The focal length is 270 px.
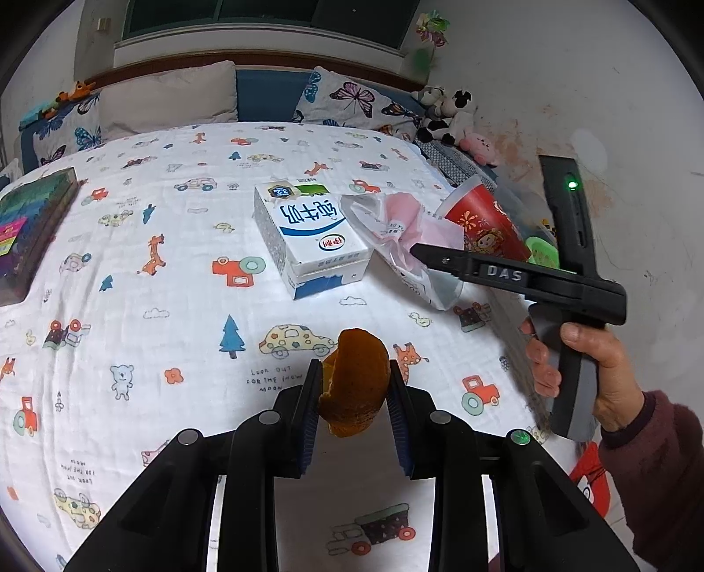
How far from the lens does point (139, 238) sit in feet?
0.655

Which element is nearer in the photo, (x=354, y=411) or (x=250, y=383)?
(x=354, y=411)

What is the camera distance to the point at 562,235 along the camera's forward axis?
5.29 inches

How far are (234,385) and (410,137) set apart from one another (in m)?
1.377

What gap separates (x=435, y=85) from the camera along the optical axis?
1221 mm

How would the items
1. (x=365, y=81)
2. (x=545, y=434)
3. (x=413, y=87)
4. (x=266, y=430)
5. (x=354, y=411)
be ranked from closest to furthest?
(x=266, y=430)
(x=354, y=411)
(x=545, y=434)
(x=365, y=81)
(x=413, y=87)

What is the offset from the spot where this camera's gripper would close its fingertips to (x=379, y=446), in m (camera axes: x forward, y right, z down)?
(0.025, 0.018, 0.059)

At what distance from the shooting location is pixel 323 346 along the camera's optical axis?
19.0cm

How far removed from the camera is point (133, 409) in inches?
4.75

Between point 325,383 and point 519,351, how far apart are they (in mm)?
230

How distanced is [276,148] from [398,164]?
0.712ft

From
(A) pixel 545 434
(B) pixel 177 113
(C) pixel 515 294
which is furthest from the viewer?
(B) pixel 177 113

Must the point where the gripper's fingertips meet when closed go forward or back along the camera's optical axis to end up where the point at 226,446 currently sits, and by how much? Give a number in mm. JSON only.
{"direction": "back", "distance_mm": 65}

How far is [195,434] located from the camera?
0.062 m

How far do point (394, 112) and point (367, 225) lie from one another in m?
1.193

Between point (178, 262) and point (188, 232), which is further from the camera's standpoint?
point (188, 232)

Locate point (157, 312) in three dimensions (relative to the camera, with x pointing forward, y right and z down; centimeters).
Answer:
(16.6, -14.5, 1.0)

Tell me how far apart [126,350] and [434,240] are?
11.02 inches

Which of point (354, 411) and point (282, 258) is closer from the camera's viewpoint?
point (354, 411)

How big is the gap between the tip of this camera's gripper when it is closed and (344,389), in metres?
0.035

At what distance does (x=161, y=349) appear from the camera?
151mm

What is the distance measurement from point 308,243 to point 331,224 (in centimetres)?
3.0

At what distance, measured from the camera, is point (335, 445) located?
15.0 cm

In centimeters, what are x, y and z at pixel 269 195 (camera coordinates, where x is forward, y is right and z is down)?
(21.0, -6.9, -8.8)

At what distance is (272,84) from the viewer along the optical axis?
2.796ft

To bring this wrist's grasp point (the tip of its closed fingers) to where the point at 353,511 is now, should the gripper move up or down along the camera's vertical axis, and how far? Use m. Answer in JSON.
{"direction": "down", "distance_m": 0.091}

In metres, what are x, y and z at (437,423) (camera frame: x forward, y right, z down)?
(0.071, 0.025, 0.036)
